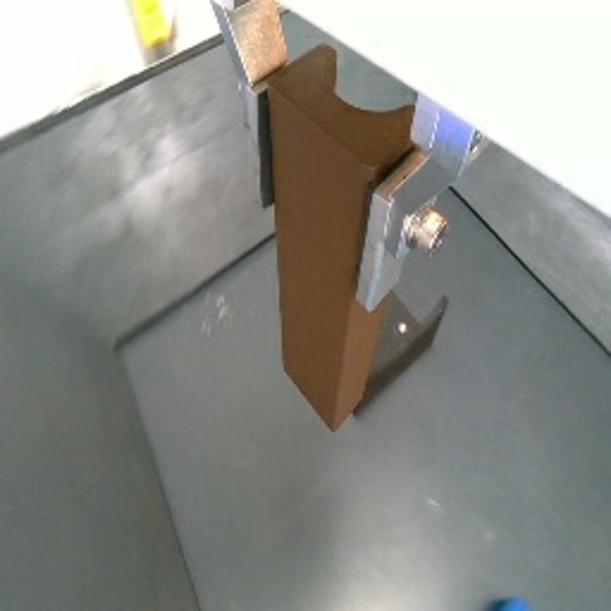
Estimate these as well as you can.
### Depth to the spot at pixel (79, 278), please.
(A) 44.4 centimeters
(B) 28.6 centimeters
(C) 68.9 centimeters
A

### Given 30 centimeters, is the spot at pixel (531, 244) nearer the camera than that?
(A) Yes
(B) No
B

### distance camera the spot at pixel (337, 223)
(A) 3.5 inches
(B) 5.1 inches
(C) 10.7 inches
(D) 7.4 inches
B

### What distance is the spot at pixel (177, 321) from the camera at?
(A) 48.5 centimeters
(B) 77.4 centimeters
A

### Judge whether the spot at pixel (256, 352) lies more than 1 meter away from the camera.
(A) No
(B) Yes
A

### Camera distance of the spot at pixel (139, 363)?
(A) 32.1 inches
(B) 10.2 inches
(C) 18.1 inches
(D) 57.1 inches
C

